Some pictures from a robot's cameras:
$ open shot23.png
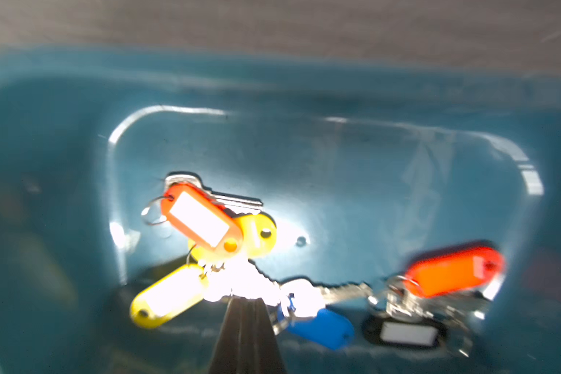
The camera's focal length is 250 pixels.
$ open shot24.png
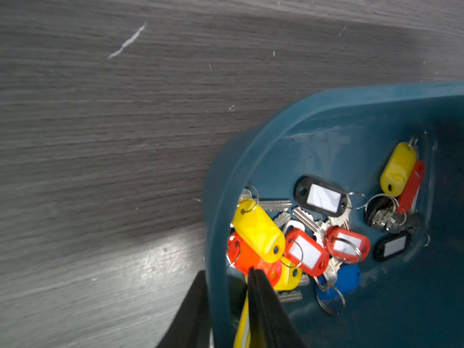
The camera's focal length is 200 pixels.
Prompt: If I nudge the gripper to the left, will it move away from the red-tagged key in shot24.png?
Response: Yes.

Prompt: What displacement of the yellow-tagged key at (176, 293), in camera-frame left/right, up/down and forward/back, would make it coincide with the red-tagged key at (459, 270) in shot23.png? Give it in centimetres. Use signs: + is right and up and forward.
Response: (16, 2, -1)

